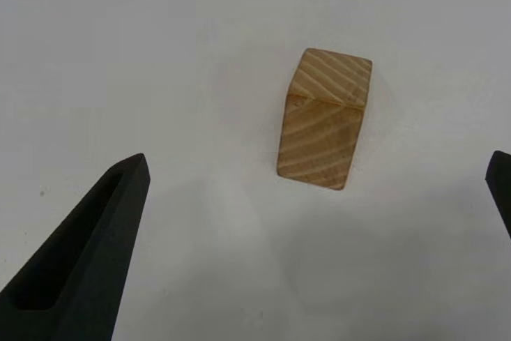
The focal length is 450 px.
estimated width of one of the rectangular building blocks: 1 inch
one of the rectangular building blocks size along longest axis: 2 inches
